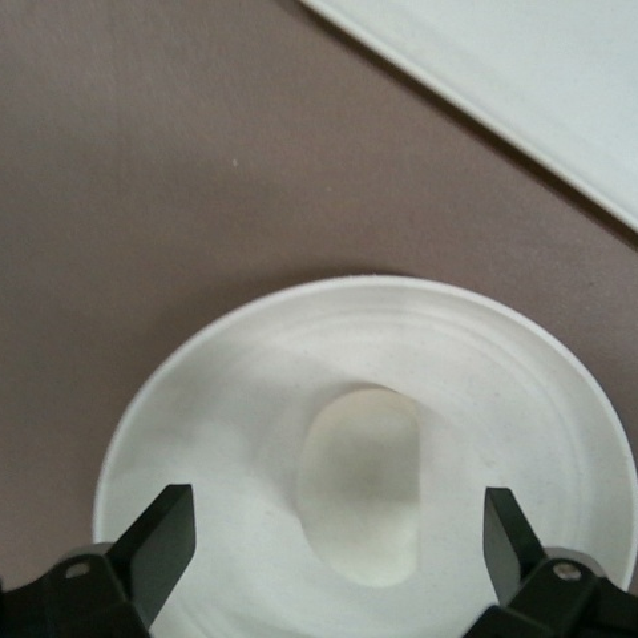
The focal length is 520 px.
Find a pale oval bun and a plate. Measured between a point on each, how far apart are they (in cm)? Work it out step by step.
Pale oval bun: at (360, 485), depth ≈ 18.8 cm
Plate: at (208, 399), depth ≈ 18.0 cm
Offset across the image ≈ 6.3 cm
Depth offset = 18.8 - 18.0 = 0.8 cm
Total distance = √(offset across the image² + depth offset²) = √(6.3² + 0.8²) = 6.4 cm
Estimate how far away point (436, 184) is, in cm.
18.3
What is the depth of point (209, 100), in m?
0.17
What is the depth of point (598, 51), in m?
0.17
